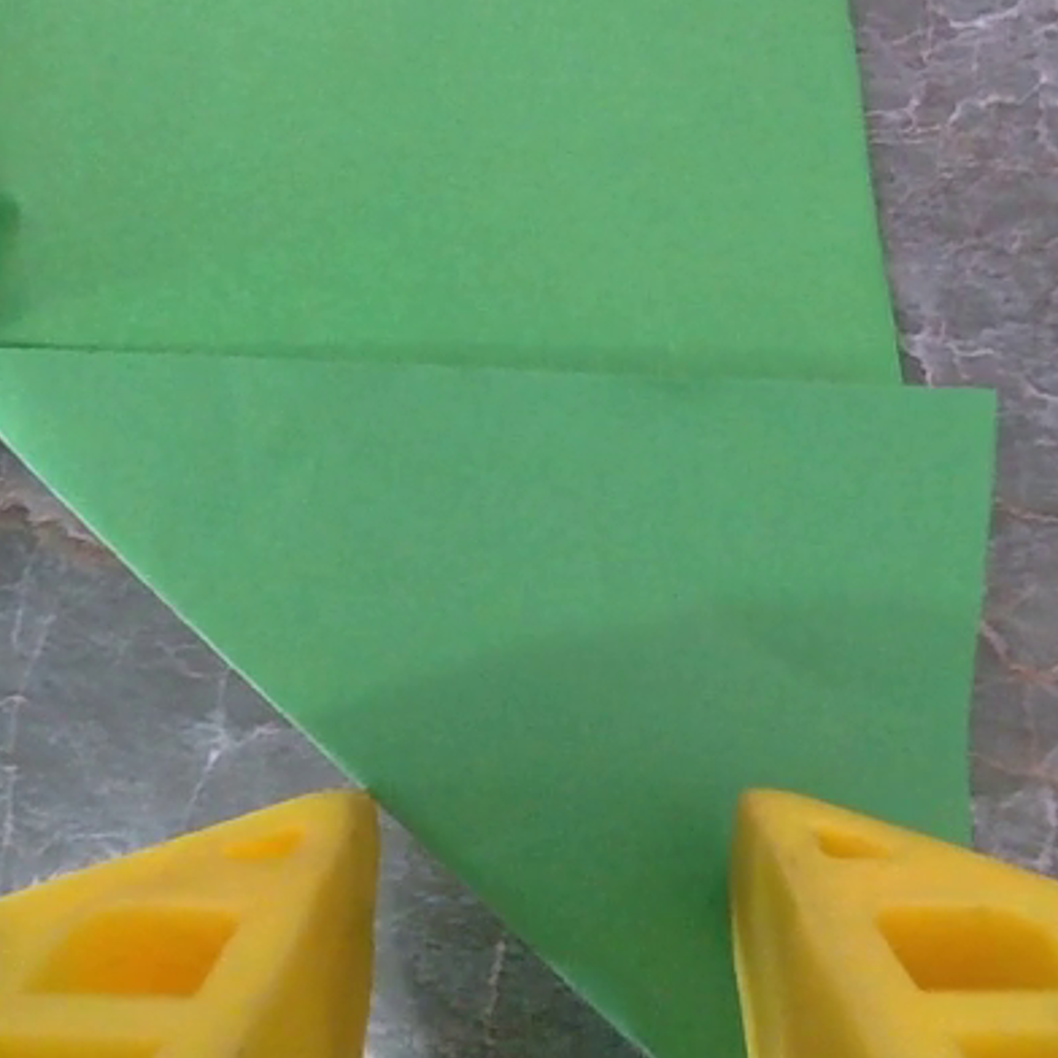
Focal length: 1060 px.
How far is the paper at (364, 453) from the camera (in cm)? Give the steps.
Real span ≈ 11.2 cm
Edge pixels: (17, 453), (991, 453)
Apparent span = 991 - 17 = 974 px
Depth = focal length × real span / apparent span = 1060 × 11.2 / 974 = 12.2 cm
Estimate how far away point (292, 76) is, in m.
0.137
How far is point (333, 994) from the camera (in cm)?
8.2
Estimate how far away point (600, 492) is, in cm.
11.7
